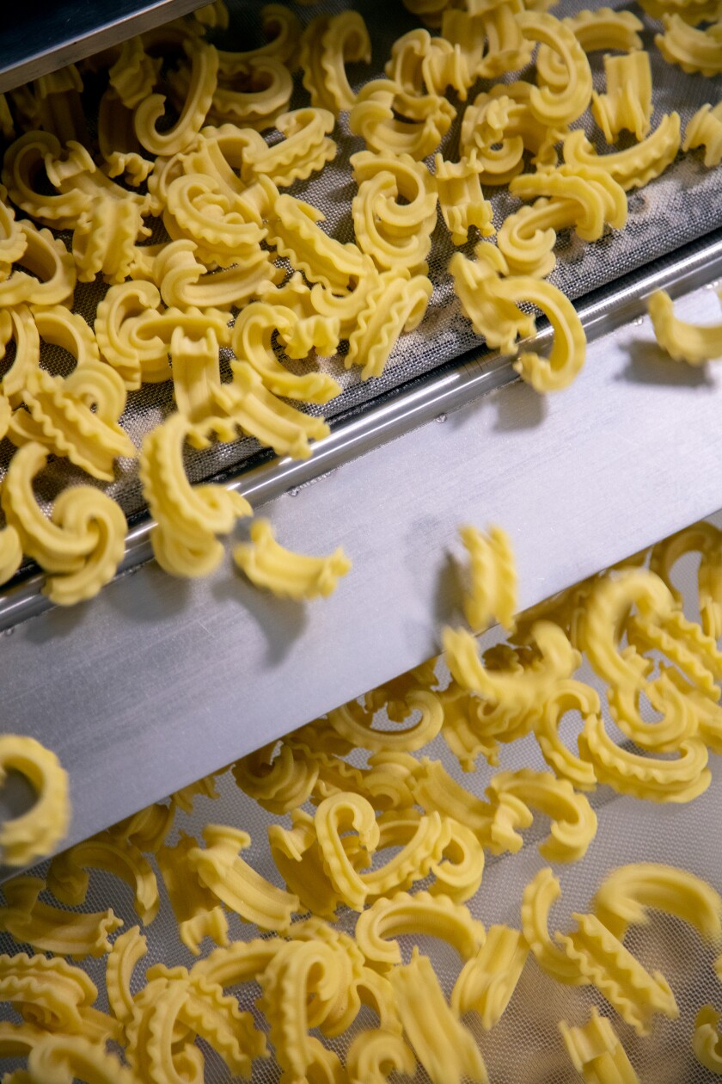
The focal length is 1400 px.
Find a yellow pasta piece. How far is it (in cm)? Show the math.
Position in the image: (185, 505)
Edges: (159, 425), (204, 575)
Span in the image = sqrt((204 - 159)**2 + (575 - 425)**2) = 157 px
True span ~ 3.8 cm
Depth = focal length * true span / span in the image = 1400 * 3.8 / 157 = 33.9 cm
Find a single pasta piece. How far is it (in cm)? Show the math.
Position in the image: (288, 566)
Edges: (234, 550), (337, 582)
Span in the image = sqrt((337 - 234)**2 + (582 - 550)**2) = 108 px
True span ~ 2.7 cm
Depth = focal length * true span / span in the image = 1400 * 2.7 / 108 = 35.0 cm
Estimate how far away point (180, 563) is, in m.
0.34
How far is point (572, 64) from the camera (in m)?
0.38
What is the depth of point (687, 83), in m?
0.40
